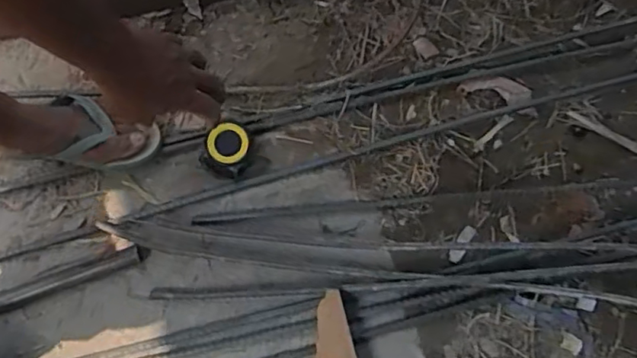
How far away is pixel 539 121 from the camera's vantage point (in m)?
0.893

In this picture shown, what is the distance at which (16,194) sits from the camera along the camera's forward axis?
0.850m

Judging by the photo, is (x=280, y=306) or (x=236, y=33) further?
(x=236, y=33)

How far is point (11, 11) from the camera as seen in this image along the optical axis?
0.388 meters

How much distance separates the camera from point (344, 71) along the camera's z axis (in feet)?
3.019

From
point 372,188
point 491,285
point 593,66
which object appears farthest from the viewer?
point 593,66

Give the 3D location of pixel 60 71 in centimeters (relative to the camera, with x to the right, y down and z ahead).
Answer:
(-41.6, -17.3, 93.2)

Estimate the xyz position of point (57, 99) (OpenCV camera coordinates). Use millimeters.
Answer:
(-390, -119, 863)

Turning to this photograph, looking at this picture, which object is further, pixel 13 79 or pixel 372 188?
pixel 13 79

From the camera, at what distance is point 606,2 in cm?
96.9

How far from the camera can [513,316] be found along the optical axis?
0.779 meters

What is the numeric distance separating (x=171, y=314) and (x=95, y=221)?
0.182 m

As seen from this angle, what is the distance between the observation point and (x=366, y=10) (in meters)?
0.944

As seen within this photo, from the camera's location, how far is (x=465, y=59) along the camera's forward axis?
3.031 feet

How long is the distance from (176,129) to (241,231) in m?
0.194

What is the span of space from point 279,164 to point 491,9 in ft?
1.458

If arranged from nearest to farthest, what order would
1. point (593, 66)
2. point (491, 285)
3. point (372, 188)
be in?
point (491, 285), point (372, 188), point (593, 66)

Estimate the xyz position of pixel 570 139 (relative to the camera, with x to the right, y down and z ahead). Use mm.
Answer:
(386, -60, 886)

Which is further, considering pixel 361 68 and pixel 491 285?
pixel 361 68

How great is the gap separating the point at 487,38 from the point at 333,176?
0.350m

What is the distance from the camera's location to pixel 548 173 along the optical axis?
33.87 inches

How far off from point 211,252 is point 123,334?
0.157 m

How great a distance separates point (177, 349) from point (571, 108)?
0.681 meters
